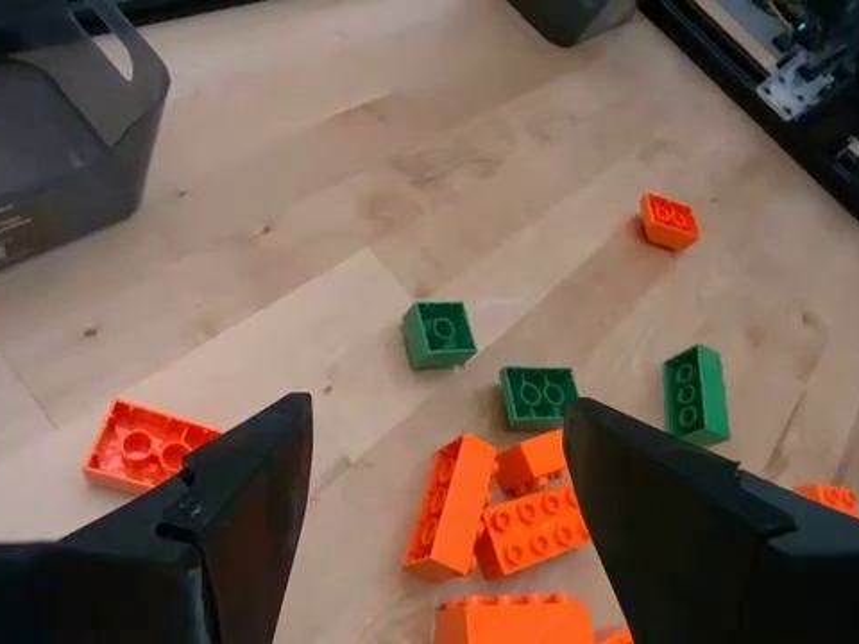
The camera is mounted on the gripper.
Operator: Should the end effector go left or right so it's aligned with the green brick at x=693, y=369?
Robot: Right.
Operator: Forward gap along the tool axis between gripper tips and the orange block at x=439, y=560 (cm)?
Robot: Approximately 11.0 centimeters.
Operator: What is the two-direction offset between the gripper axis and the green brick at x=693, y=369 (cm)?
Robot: Right 19.4 centimeters; down 10.0 centimeters.
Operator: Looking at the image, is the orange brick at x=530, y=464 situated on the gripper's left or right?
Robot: Right.
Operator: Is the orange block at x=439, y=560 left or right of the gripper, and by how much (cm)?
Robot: Right 1.5 centimeters.
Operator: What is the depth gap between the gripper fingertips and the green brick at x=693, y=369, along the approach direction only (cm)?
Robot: Approximately 25.2 centimeters.
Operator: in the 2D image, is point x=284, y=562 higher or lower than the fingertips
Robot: Lower.
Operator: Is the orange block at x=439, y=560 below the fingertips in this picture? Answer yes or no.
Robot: Yes.
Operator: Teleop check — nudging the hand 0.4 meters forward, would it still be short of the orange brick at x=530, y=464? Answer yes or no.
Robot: No.
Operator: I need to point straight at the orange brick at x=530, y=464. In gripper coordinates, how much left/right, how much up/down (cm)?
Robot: Right 6.4 centimeters; down 11.0 centimeters.
